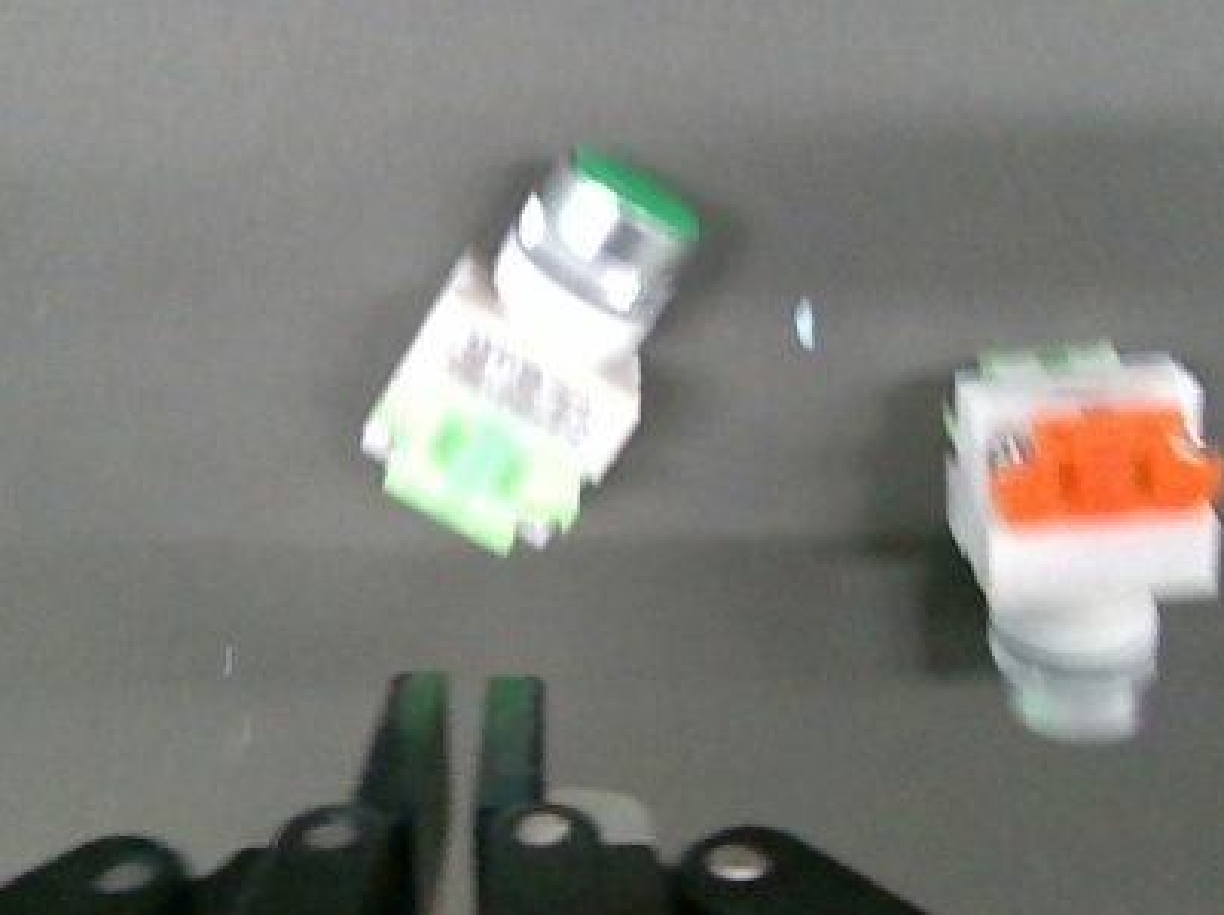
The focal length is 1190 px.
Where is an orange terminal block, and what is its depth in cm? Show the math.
Pixel: (1094, 462)
Opposite edges: (992, 472), (1217, 452)
Span in pixels = √((1217 − 992)² + (472 − 452)²) = 226 px
Physical span ≈ 3.5 cm
Distance = focal length × physical span ÷ span in pixels = 1190 × 3.5 ÷ 226 = 18.4 cm
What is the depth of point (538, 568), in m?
0.233
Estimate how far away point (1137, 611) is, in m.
0.198
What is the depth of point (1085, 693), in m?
0.204
